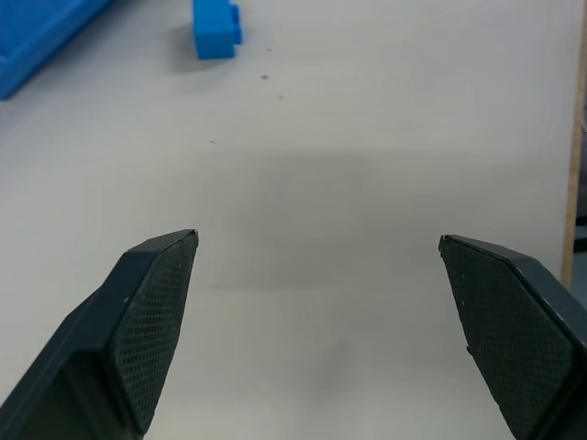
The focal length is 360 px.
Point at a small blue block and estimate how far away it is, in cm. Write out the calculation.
Location: (216, 17)
Endpoints: (193, 30), (240, 28)
Size in the image = √((240 − 193)² + (30 − 28)²) = 47 px
Real size ≈ 2.6 cm
Distance from the camera = focal length × real size ÷ size in the image = 360 × 2.6 ÷ 47 = 19.9 cm
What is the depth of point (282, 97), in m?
0.198
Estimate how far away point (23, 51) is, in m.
0.188
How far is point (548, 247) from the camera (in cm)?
16.7
